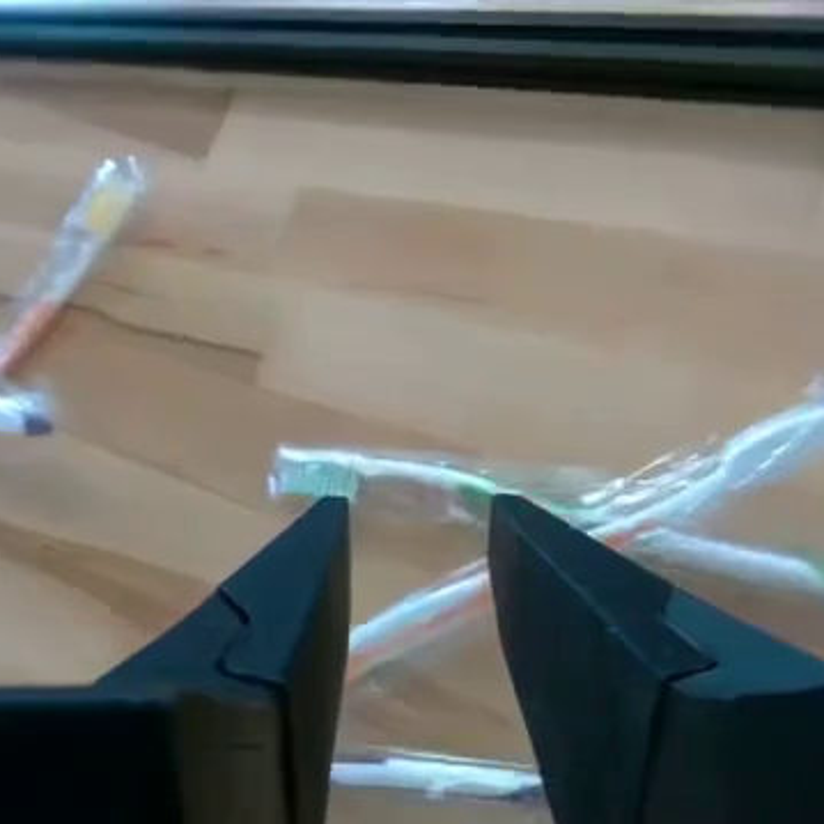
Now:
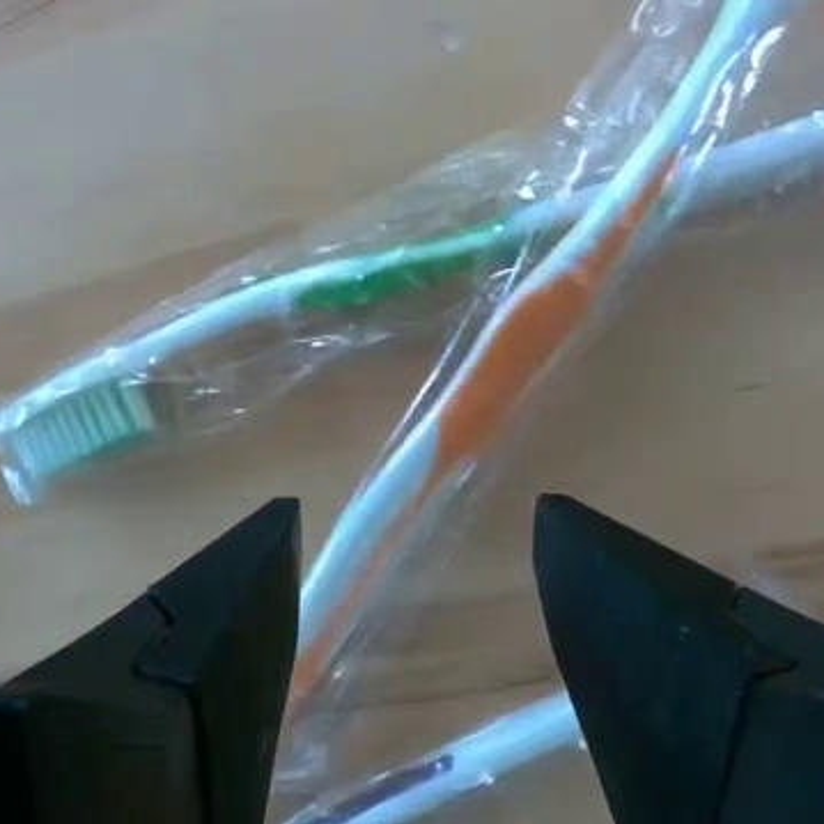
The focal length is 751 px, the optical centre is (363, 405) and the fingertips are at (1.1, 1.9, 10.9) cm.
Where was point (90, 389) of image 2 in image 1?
[337, 466]
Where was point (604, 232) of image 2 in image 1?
[610, 536]
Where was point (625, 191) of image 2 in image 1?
[627, 526]
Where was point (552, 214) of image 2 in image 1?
[592, 516]
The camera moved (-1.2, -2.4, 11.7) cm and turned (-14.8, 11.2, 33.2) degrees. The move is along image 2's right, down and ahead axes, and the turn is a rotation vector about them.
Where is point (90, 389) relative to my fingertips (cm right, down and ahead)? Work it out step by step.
In image 1: (337, 466)
Lens distortion: small
With the camera's turn undone = (337, 466) rotated by (14.8, -11.2, -33.2) degrees = (177, 327)
Shift in x = 177 - 90 = 87 px
Pixels from centre = 177 - 363 = -186 px
Depth = (focal length * move right - pixels from centre * move ahead) / shift = (751 * (-1.2) - (-186) * 11.7) / 87 = (-901.2 - (-2176.2)) / 87 = 1275 / 87 = 14.7 cm
Right of the camera = (x - centre x) * depth / focal length = (90 - 363) * 14.7 / 751 = -5.3 cm
Down from the camera = (y - centre y) * depth / focal length = (389 - 405) * 14.7 / 751 = -0.3 cm
From the fingertips = (right, down, depth) - fingertips = (-5.3, -0.3, 14.7) - (1.1, 1.9, 10.9) = (-6.4, -2.2, 3.8) cm
Between the fingers? no
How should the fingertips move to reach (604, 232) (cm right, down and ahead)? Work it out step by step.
In image 1: (610, 536)
Lens distortion: small
With the camera's turn undone = (610, 536) rotated by (14.8, -11.2, -33.2) degrees = (440, 239)
Shift in x = 440 - 604 = -164 px
Pixels from centre = 440 - 363 = 77 px
Depth = (focal length * move right - pixels from centre * move ahead) / shift = (751 * (-1.2) - 77 * 11.7) / (-164) = (-901.2 - 900.9) / (-164) = -1802.1 / (-164) = 11.0 cm
Right of the camera = (x - centre x) * depth / focal length = (604 - 363) * 11.0 / 751 = 3.5 cm
Down from the camera = (y - centre y) * depth / focal length = (232 - 405) * 11.0 / 751 = -2.5 cm
From the fingertips = (right, down, depth) - fingertips = (3.5, -2.5, 11.0) - (1.1, 1.9, 10.9) = (2.4, -4.4, 0.1) cm
Between the fingers? no
